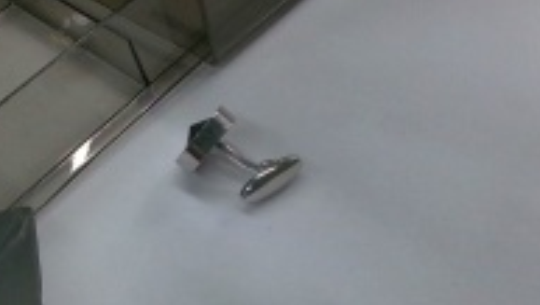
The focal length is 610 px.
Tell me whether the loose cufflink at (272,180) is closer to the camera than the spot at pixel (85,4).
Yep.
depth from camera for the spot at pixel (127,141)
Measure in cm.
Approximately 16.4 cm.
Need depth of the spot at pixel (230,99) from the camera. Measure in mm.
Estimated at 169 mm.
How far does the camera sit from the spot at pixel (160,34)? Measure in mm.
The camera is 168 mm from the spot at pixel (160,34).
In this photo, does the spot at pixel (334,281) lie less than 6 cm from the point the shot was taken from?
Nope.
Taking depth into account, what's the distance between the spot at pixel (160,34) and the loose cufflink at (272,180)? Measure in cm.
approx 5.5 cm
